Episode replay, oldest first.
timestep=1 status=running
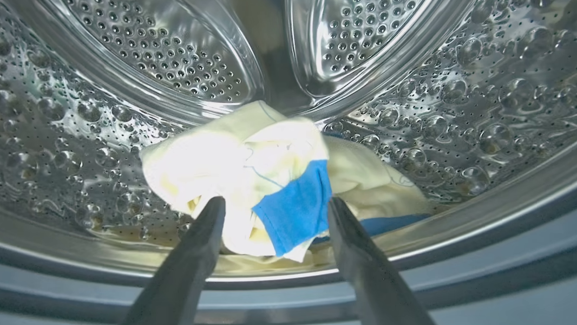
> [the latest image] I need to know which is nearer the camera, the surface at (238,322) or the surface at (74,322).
the surface at (74,322)
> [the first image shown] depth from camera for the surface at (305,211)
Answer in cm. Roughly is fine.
18 centimeters
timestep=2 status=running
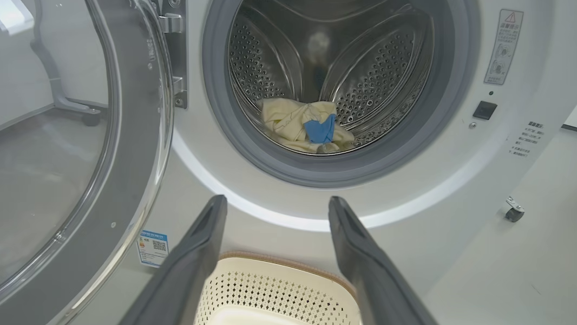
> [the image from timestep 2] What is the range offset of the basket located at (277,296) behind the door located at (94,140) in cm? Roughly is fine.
29 centimeters
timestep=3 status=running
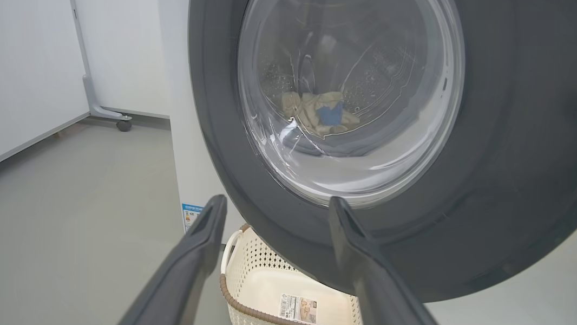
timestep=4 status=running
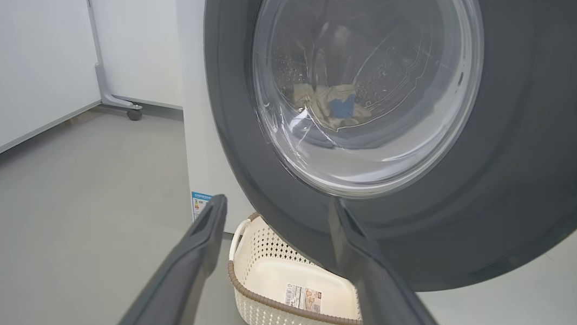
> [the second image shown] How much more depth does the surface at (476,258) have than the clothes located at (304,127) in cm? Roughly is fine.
30 centimeters
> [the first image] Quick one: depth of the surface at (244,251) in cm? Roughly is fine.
20 centimeters
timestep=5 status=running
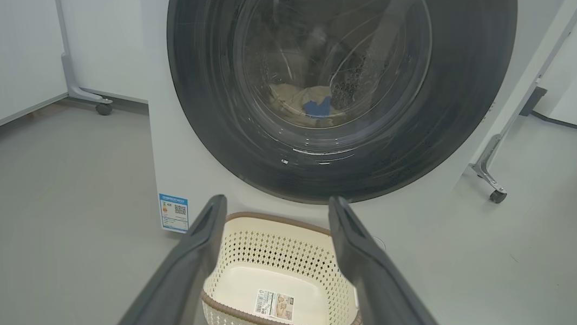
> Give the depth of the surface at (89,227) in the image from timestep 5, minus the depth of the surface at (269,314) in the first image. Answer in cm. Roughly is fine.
44 centimeters
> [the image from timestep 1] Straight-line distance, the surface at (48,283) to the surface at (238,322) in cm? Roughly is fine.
12 centimeters
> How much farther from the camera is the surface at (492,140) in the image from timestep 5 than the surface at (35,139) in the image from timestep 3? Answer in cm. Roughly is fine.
21 centimeters
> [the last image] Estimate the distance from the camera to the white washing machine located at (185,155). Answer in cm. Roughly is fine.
52 centimeters
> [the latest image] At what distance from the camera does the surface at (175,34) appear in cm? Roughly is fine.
37 centimeters
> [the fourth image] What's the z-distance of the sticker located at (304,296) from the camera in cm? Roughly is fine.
57 centimeters
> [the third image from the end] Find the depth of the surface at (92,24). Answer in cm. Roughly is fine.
100 centimeters
